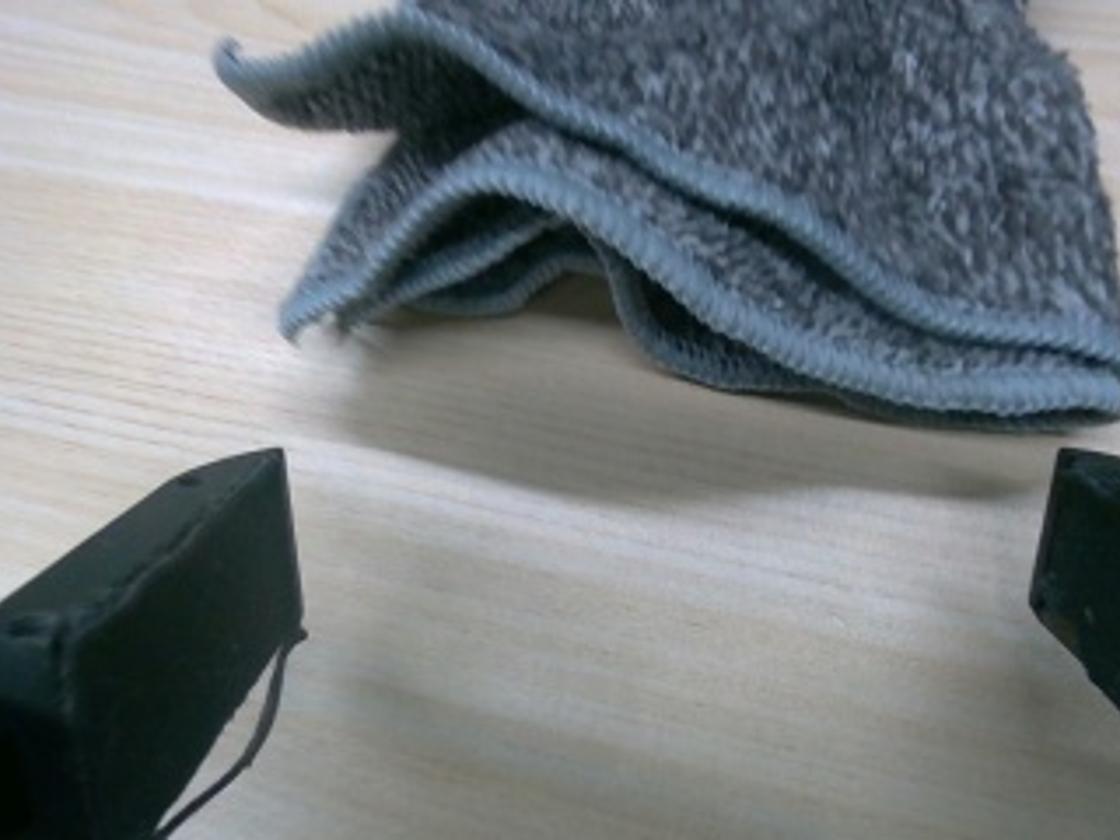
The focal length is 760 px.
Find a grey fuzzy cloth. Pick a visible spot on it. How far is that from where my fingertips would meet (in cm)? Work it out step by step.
Where the fingertips would meet: pixel (656, 478), depth: about 11.2 cm
Grey fuzzy cloth: pixel (806, 166), depth: about 10.0 cm
Forward = object depth - fingertip depth = 10.0 - 11.2 = -1.2 cm
Right of the fingertips: about 1.9 cm
Down from the fingertips: about -4.2 cm
Straight-line distance = sqrt(forward^2 + right^2 + down^2) = sqrt((-1.2)^2 + 1.9^2 + (-4.2)^2) = 4.8 cm
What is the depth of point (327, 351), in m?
0.129
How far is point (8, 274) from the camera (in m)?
0.140
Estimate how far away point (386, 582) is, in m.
0.110
